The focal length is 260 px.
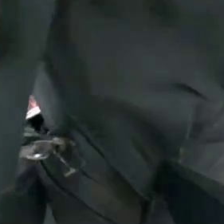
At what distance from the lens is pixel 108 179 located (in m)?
0.098

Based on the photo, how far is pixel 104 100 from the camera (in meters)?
0.097

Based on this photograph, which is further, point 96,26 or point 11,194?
point 96,26

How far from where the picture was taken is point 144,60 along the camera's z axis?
0.328ft

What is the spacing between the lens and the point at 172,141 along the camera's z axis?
4.27 inches

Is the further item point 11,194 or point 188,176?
point 188,176

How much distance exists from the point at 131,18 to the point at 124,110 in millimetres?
33

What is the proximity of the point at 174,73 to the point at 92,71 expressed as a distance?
33 mm

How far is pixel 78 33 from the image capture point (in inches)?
3.48

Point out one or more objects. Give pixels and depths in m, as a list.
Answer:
- zipper (51, 152): 0.089 m

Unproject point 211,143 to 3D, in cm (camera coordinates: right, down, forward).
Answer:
(4.3, 1.4, 11.8)

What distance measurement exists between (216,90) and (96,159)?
0.058 meters

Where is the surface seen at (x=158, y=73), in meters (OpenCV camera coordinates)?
(0.017, -0.015, 0.103)

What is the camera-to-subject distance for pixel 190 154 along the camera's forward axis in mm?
115

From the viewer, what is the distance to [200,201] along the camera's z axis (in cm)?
8.0

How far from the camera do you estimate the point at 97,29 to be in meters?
0.091

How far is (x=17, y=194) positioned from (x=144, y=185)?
0.053m
